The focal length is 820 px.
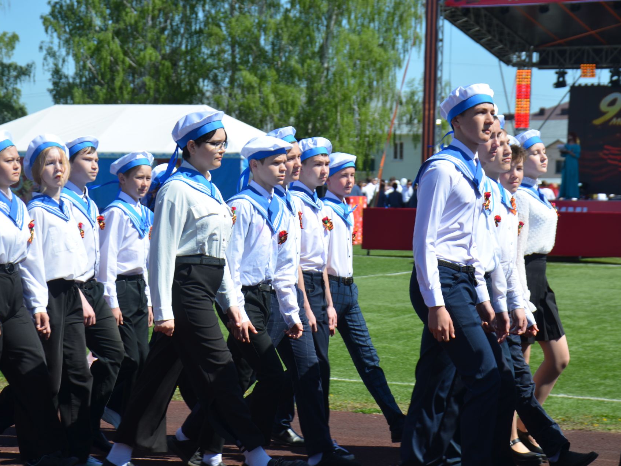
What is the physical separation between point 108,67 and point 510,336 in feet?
123

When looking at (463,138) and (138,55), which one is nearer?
(463,138)

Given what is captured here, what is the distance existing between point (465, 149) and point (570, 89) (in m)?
26.4

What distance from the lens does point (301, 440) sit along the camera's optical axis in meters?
5.26

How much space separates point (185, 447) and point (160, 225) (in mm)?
1403

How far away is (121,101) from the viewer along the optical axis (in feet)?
130

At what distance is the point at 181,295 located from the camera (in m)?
3.99

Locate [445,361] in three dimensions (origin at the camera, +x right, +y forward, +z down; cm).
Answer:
(69, 417, 65)

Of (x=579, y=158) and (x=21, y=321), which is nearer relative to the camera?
(x=21, y=321)

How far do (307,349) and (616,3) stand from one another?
20.7 metres

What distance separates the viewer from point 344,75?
38.8 m

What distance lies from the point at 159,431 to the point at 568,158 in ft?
71.9

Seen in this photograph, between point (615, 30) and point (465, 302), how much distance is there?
2370 cm

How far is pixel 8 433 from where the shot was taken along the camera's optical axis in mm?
5298

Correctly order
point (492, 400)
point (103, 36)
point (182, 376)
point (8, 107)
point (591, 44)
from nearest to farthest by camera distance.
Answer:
point (492, 400), point (182, 376), point (591, 44), point (103, 36), point (8, 107)

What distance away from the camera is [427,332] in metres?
4.15

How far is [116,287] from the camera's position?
534 cm

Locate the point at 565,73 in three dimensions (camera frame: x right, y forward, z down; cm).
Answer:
(869, 2795, -544)

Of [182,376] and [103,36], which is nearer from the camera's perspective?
[182,376]

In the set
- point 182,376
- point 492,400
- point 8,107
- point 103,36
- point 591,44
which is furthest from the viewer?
point 8,107

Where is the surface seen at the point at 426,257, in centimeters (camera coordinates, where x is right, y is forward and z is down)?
(52, 370, 11)

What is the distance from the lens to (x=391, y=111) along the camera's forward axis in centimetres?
4180

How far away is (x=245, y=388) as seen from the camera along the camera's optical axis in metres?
4.79
